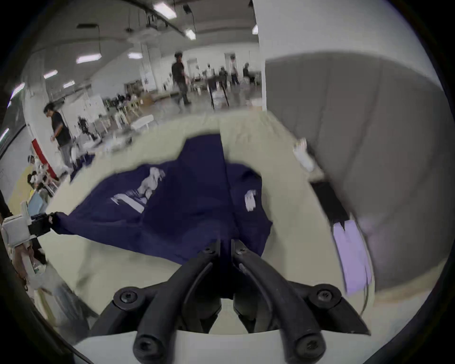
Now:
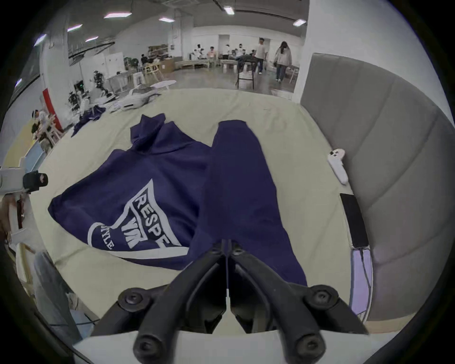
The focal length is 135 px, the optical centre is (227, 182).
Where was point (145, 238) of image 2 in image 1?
moved
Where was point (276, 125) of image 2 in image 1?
[242, 136]
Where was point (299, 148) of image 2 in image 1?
[263, 151]
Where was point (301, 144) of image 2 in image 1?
[265, 147]
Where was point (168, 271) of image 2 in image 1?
[163, 271]
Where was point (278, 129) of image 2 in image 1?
[244, 139]
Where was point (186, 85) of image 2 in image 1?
[166, 116]
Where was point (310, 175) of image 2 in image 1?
[275, 172]
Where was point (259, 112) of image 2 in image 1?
[226, 129]
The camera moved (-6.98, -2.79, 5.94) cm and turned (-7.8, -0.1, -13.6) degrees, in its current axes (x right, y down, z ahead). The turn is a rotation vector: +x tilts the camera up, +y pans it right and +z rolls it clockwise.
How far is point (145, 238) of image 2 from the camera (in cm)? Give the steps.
In image 1: it moved, so can't triangulate
Estimated depth ≈ 19.0 cm
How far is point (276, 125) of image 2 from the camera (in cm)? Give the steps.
In image 1: (242, 136)
Lens distortion: too large to triangulate
Estimated depth ≈ 46.4 cm
